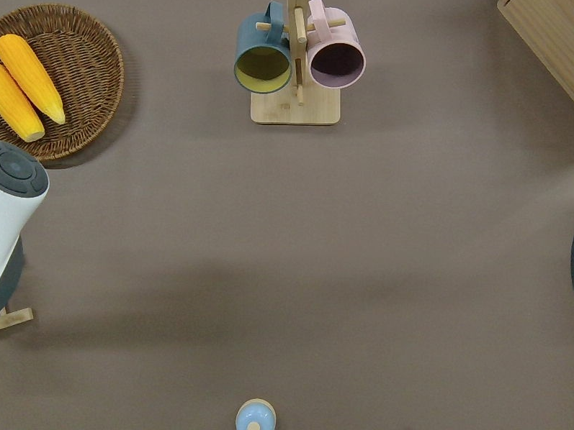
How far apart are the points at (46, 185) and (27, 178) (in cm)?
2.2
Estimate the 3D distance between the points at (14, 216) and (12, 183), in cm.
3.0
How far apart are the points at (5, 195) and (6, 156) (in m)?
0.04
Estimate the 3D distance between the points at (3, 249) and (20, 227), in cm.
2.8
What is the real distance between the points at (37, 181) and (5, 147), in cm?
4.2
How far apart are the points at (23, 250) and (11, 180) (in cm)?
7.6
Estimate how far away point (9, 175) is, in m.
0.45
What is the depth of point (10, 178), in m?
0.45
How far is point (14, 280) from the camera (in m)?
0.46
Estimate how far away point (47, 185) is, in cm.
48.2
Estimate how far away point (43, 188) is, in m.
0.48
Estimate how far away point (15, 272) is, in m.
0.46
